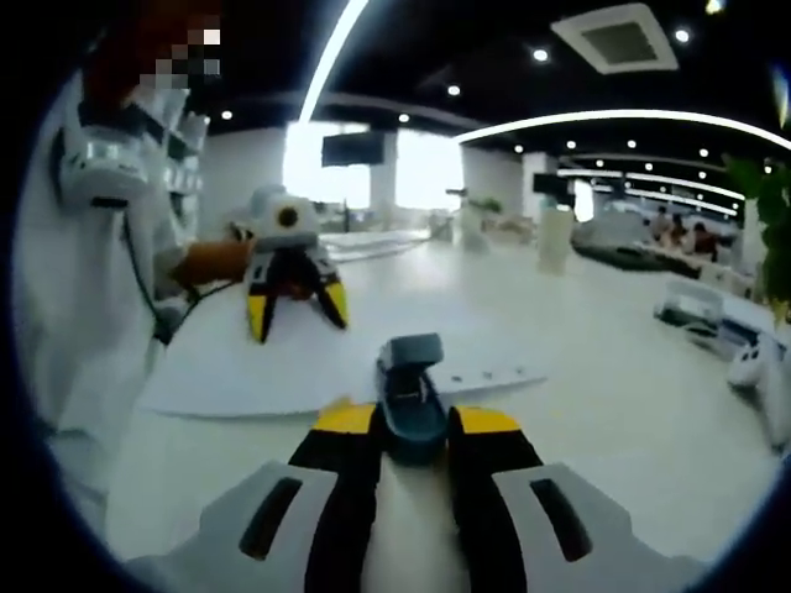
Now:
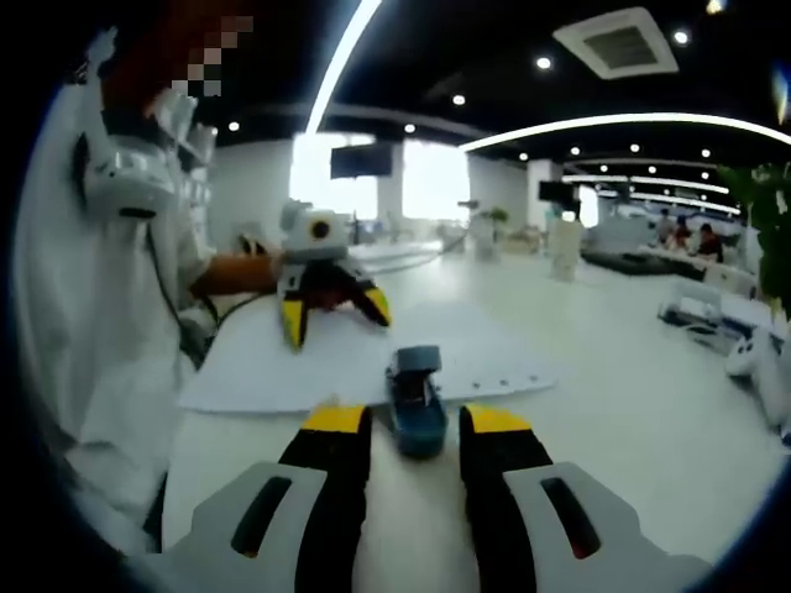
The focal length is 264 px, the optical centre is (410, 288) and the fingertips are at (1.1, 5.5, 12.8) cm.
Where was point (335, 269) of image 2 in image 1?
[304, 259]
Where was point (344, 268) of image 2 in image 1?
[311, 258]
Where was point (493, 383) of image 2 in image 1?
[477, 377]
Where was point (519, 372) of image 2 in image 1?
[506, 365]
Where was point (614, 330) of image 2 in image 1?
[607, 326]
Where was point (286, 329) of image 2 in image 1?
[249, 323]
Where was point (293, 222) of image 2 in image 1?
[261, 210]
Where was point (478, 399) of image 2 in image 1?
[462, 395]
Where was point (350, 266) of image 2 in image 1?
[317, 256]
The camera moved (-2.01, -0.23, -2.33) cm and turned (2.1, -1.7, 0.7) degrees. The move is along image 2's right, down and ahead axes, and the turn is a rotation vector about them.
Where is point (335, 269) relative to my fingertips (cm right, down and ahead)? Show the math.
Match in image 1: (304, 259)
Lens distortion: too large to triangulate
Depth by eye ≈ 31.5 cm
Right of the camera ≈ -9.2 cm
Down from the camera ≈ -2.2 cm
From the fingertips = (right, down, depth) − fingertips = (-9.2, -2.2, 31.5) − (1.1, 5.5, 12.8) = (-10.3, -7.7, 18.7) cm
Between the fingers? no
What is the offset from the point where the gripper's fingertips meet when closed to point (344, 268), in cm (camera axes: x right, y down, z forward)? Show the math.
Match in image 1: (311, 258)
Lens distortion: too large to triangulate
Depth by eye ≈ 31.1 cm
Right of the camera ≈ -8.0 cm
Down from the camera ≈ -2.3 cm
From the fingertips = (right, down, depth) − fingertips = (-8.0, -2.3, 31.1) − (1.1, 5.5, 12.8) = (-9.1, -7.8, 18.3) cm
Between the fingers? no
